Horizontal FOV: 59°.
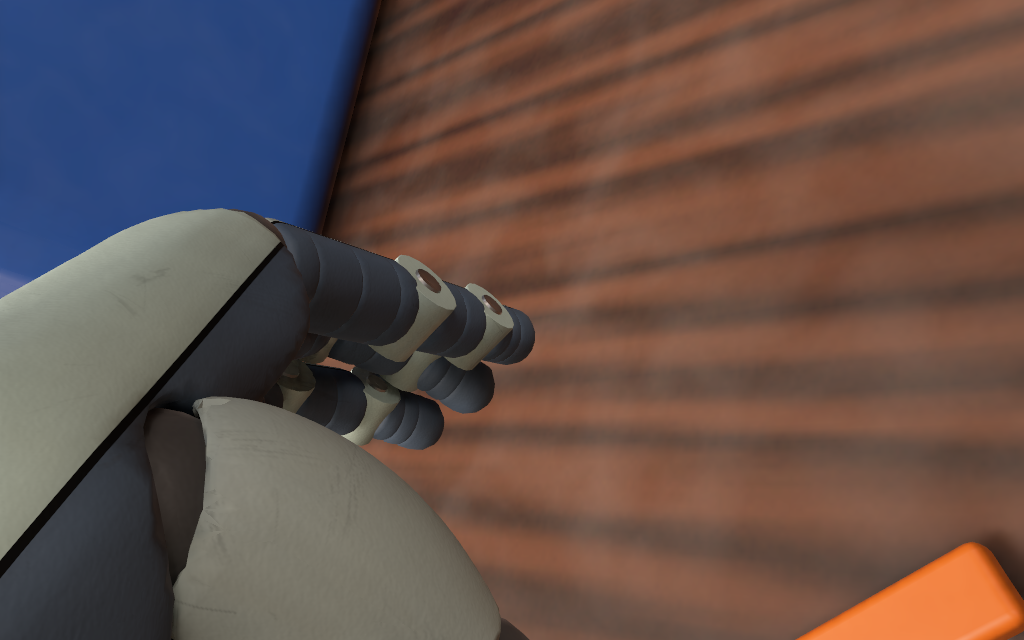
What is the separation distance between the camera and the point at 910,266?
243mm

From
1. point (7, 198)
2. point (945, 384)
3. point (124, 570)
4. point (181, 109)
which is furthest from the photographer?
point (181, 109)

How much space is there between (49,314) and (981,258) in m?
0.219

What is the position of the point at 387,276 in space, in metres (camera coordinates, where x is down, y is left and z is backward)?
(-0.007, 0.020, -0.142)

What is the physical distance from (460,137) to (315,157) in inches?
3.58

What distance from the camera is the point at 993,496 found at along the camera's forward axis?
0.208 meters

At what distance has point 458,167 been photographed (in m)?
0.420

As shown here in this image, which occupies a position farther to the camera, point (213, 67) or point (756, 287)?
point (213, 67)

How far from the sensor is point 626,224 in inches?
12.86

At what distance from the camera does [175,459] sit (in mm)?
77

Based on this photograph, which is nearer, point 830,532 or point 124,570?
point 124,570

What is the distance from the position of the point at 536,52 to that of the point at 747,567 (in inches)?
9.93

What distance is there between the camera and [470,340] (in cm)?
16.4

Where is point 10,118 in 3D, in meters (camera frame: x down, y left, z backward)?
(-0.083, 0.206, -0.372)

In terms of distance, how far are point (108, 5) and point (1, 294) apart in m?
0.141

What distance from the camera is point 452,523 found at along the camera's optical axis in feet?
1.109

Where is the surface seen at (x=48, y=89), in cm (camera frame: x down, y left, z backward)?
(-9.8, 19.6, -38.4)

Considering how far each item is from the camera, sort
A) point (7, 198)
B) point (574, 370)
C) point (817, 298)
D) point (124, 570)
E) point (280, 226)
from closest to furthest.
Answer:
1. point (124, 570)
2. point (280, 226)
3. point (817, 298)
4. point (574, 370)
5. point (7, 198)

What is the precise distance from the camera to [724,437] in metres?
0.266

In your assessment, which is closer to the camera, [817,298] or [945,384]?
[945,384]

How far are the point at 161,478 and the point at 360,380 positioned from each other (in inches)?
4.15

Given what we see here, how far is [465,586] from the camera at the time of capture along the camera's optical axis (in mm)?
88

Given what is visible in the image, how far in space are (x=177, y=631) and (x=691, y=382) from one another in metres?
0.222
